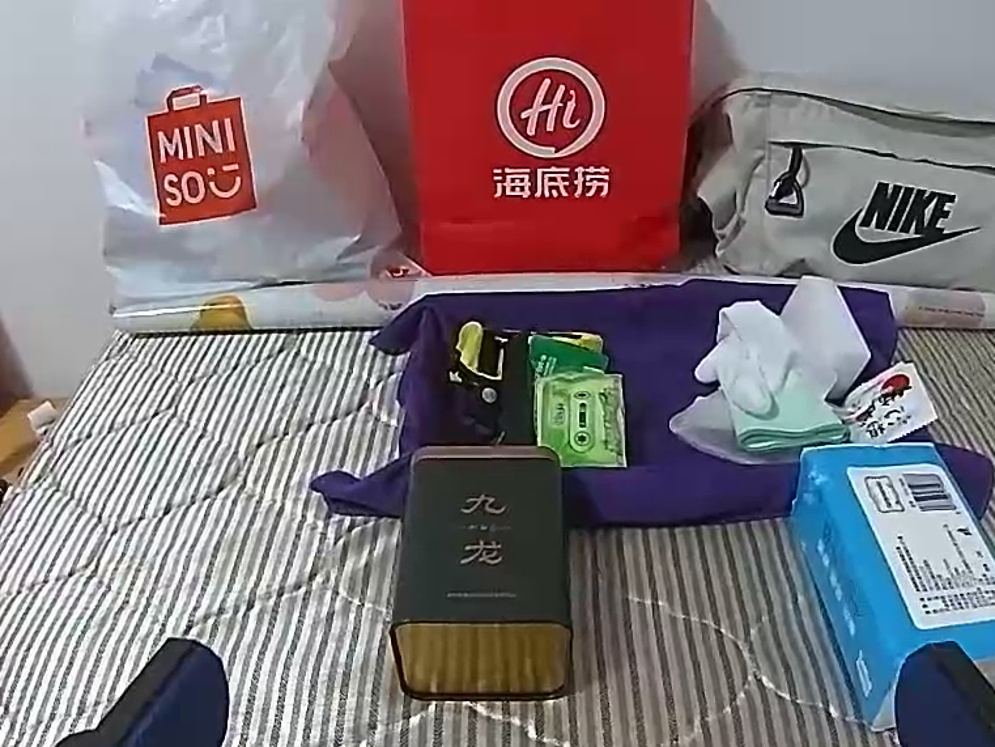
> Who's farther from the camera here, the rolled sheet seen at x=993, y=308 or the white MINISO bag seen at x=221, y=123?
The rolled sheet is deeper.
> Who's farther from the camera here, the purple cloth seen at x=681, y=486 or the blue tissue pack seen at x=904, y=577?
The purple cloth is deeper.
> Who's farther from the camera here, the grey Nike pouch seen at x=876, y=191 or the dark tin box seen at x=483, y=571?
The grey Nike pouch is deeper.
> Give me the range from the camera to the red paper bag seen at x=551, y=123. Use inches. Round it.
It's about 24 inches away.
